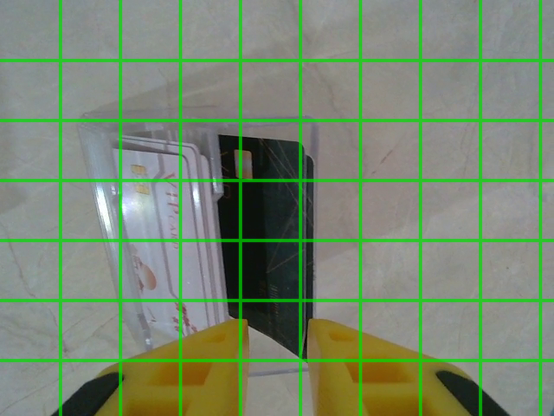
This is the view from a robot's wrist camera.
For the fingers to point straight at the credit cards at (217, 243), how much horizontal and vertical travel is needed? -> left by 2.1 cm, up by 0.8 cm
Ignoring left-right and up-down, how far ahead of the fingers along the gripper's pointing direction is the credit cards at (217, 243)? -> 3.6 cm
